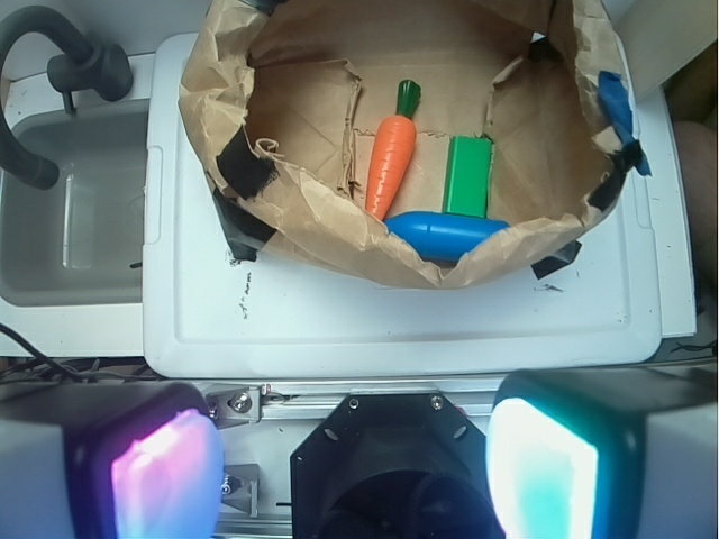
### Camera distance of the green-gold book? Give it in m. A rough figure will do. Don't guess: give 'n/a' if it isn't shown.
n/a

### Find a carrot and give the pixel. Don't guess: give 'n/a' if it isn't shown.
(x=391, y=165)

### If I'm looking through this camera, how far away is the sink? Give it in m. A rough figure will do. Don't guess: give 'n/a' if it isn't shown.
0.38 metres.

